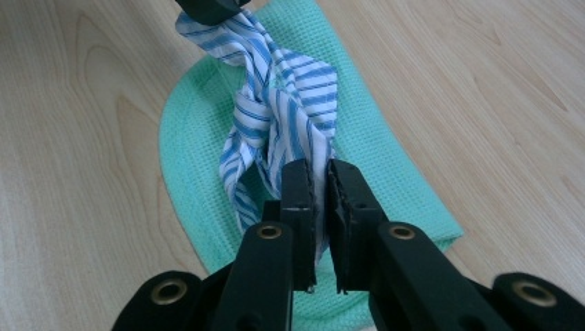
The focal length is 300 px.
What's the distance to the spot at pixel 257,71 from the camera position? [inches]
Looks like 4.5 in.
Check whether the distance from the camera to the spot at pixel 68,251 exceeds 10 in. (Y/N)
N.
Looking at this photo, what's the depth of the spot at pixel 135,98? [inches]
Estimated at 6.8 in.
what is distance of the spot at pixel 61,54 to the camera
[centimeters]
Its depth is about 17.8 cm.
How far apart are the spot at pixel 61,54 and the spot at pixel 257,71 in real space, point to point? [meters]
Around 0.143 m, point to point.
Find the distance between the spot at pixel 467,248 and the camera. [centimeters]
Around 16.7 cm.
